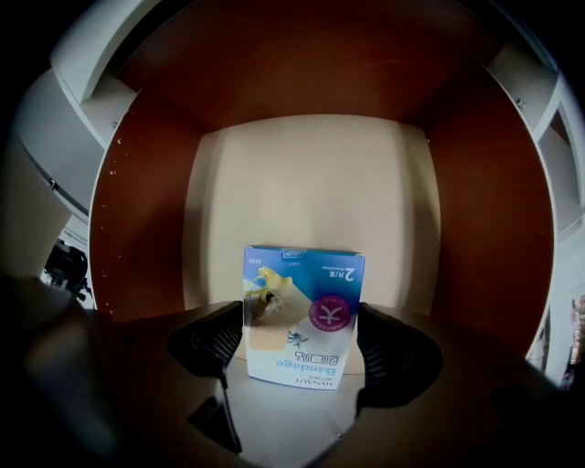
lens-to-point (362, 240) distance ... 121 mm
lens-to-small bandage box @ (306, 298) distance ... 84 mm
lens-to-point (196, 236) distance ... 140 mm
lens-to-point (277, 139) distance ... 134 mm
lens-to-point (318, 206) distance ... 127 mm
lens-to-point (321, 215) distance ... 126 mm
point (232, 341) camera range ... 71 mm
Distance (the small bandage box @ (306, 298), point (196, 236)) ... 140 mm
